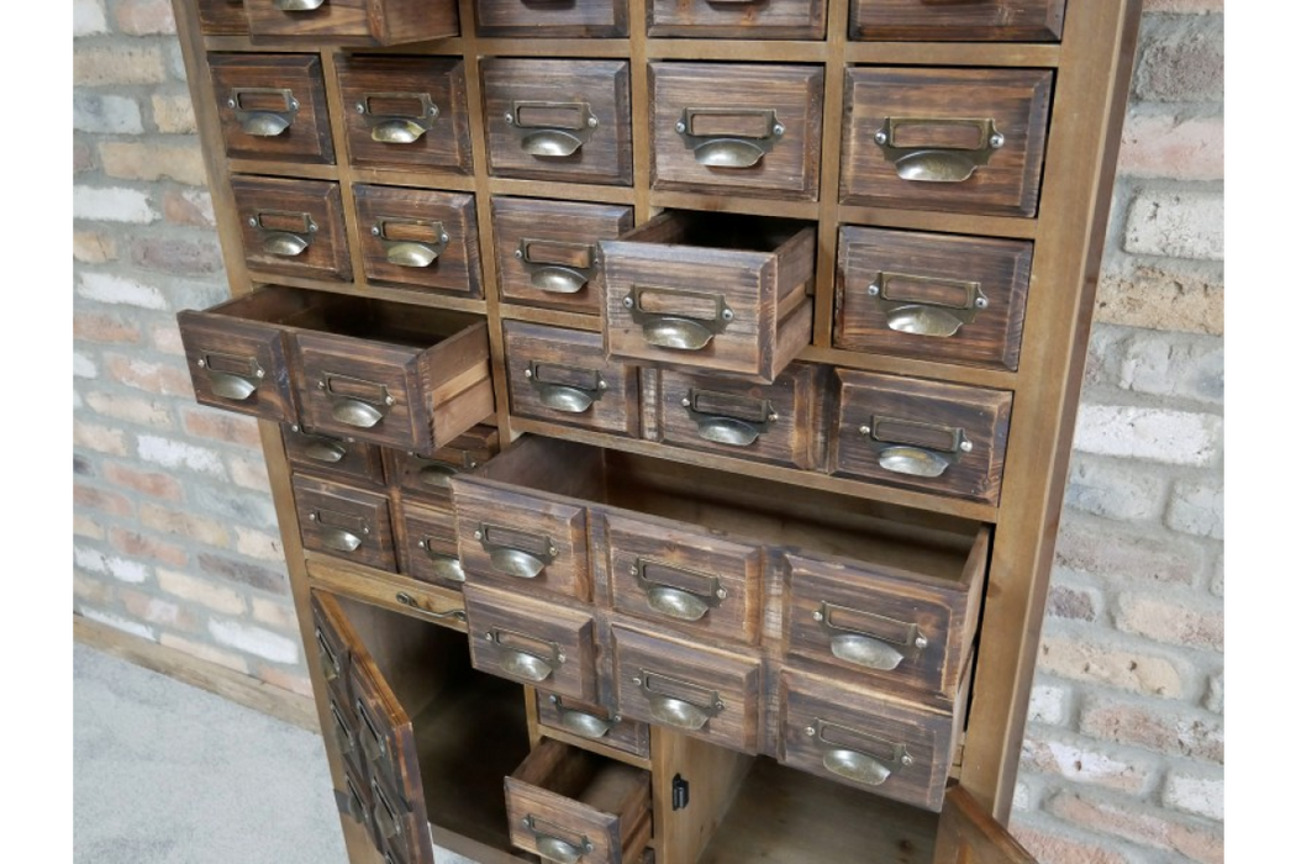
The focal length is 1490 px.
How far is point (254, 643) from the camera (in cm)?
236.8
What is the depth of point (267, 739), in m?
2.320
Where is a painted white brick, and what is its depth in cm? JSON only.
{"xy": [1149, 435], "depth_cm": 156.8}
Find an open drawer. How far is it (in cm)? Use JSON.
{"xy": [343, 364], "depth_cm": 154.5}
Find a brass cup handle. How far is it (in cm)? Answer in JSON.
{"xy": [937, 156], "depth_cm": 132.9}
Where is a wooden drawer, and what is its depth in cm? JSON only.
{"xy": [944, 137], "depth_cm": 132.3}
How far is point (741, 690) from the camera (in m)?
1.485
